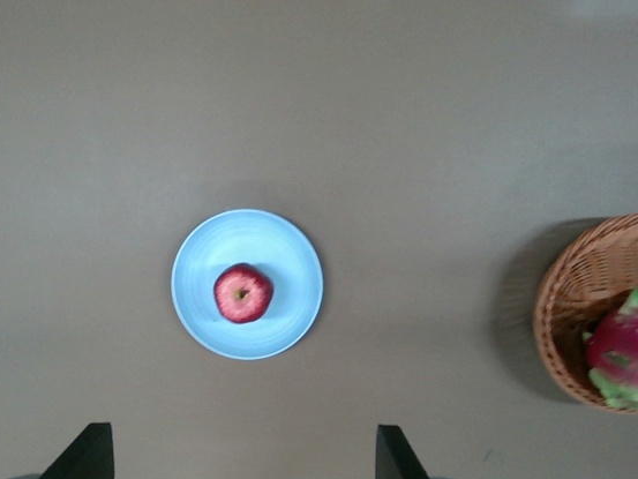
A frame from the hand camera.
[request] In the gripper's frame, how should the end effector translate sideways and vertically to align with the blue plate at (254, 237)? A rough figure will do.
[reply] left 0.01 metres / up 0.08 metres
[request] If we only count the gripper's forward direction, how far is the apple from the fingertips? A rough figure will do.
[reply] 0.37 metres
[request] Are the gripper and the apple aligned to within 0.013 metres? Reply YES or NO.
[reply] NO
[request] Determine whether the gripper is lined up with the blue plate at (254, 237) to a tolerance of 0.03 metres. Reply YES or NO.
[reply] NO
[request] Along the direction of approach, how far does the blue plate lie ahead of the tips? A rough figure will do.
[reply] 0.44 metres
